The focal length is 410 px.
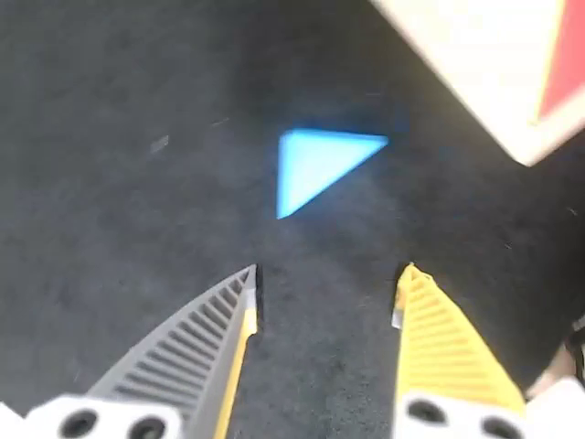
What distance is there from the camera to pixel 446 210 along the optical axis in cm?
16.9

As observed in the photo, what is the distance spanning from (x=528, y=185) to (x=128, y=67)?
0.524 feet

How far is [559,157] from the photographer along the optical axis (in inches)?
6.19

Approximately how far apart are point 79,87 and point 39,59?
0.017m

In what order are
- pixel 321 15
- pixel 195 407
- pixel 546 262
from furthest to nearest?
pixel 546 262
pixel 321 15
pixel 195 407

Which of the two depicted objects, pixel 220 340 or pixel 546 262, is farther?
pixel 546 262

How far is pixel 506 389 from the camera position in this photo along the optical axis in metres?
0.080

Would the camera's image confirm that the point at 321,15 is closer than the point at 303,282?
Yes

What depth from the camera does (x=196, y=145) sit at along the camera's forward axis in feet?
0.545

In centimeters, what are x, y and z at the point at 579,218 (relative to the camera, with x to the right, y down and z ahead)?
(11.9, 0.1, 16.6)

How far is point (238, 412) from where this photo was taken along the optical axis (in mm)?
221

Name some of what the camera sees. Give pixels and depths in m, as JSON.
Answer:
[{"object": "flat blue triangle", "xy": [320, 165], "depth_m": 0.163}]

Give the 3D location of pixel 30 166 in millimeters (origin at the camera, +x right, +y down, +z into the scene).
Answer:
(-106, -20, 175)

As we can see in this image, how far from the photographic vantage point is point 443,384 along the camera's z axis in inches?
3.20

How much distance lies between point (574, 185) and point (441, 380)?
121mm

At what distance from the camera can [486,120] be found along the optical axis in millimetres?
151

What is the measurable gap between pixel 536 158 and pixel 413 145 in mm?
46

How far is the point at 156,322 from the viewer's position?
20.1 cm
